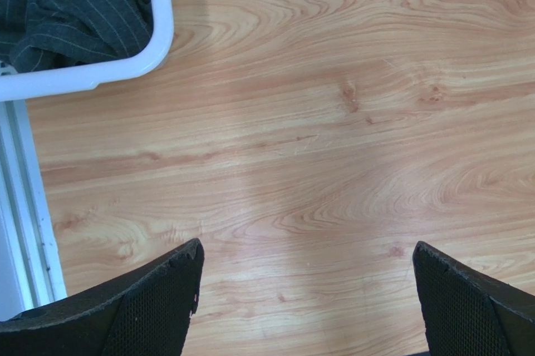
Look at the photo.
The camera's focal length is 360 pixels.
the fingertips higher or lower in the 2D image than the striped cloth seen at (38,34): lower
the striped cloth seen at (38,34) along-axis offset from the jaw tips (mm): 249
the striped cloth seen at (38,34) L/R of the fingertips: left
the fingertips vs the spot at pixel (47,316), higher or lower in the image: higher
